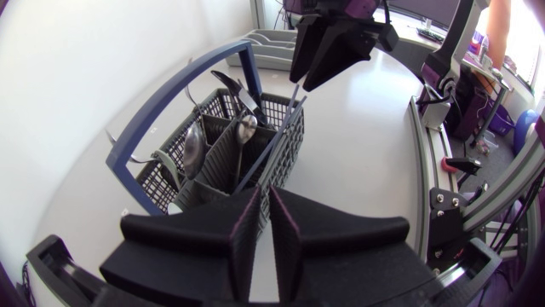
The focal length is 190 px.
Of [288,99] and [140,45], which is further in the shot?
[140,45]

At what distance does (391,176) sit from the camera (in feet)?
0.956

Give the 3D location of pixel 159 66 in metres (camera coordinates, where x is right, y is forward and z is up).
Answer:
(-0.443, 0.689, 0.308)

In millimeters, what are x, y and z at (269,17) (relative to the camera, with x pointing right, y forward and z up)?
(40, 1315, 963)

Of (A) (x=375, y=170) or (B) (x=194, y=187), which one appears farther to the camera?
(A) (x=375, y=170)

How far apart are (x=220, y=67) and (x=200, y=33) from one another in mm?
387

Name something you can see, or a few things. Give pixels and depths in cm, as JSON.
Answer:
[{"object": "organizer", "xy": [266, 38], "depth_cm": 71.5}, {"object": "spoon", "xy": [247, 126], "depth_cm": 25.2}]

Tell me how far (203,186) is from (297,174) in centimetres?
17.5

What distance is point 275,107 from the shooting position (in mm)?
304

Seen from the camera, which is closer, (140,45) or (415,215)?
(415,215)

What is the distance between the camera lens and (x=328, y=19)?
0.184 meters

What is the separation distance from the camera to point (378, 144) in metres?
0.342

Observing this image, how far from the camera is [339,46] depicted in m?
0.171

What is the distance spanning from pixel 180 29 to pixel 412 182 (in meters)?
0.985

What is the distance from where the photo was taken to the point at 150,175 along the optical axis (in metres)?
0.219

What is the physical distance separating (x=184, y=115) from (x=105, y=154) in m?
0.276

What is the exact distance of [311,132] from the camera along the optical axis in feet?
1.264

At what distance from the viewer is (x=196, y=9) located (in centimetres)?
75.5
